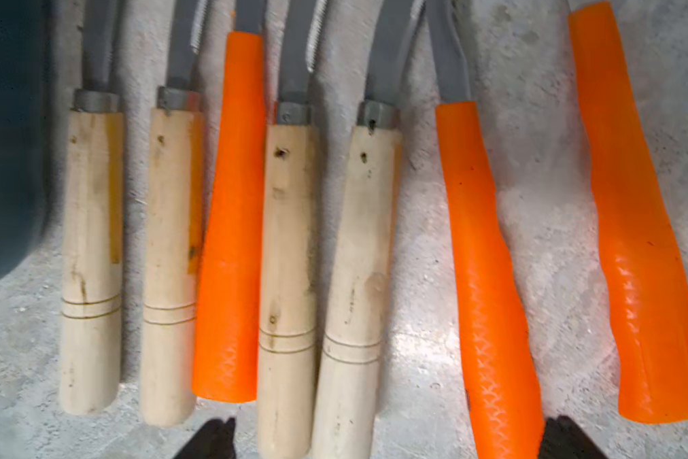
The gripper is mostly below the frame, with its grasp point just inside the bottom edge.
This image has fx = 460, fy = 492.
Prompt: Side offset from my fingertips to the bright orange sickle handle at pixel (232, 239)?
Response: left 6.1 cm

Prompt: In this image, how far are the gripper's fingertips from the wooden handle at pixel (364, 247)?
Response: 8.1 cm

Prompt: Robot, how far forward along the gripper's pointing direction is the bright orange sickle handle at pixel (232, 239) from your fingertips?
Response: 9.4 cm

